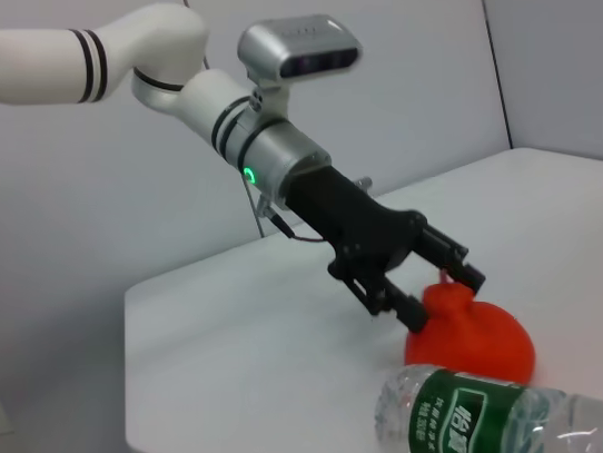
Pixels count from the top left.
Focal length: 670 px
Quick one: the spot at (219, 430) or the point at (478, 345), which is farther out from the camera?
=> spot at (219, 430)
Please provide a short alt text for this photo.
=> A robotic arm with a black gripper reaches for a red object beside a plastic bottle on a white table.
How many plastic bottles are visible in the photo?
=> There is one plastic bottle visible.
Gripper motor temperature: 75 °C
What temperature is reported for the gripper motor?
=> 75 °C
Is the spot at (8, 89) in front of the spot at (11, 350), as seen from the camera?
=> yes
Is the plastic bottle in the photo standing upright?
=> No, it is not.
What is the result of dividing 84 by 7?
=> 12
